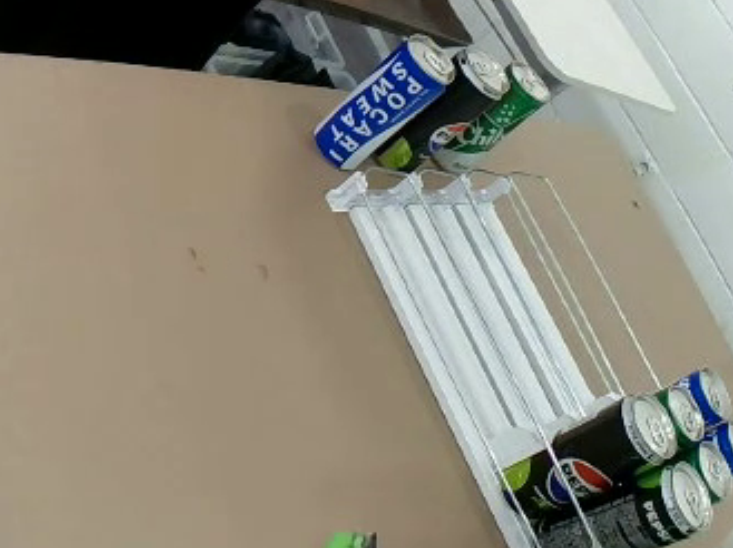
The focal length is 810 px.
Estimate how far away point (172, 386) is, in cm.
47.0
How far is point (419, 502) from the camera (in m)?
0.576
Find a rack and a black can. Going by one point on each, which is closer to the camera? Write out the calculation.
Rack: at (500, 361), depth ≈ 72.2 cm
Black can: at (627, 437), depth ≈ 55.6 cm
Depths: 55.6 < 72.2
Closer: black can
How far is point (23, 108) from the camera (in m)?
0.476
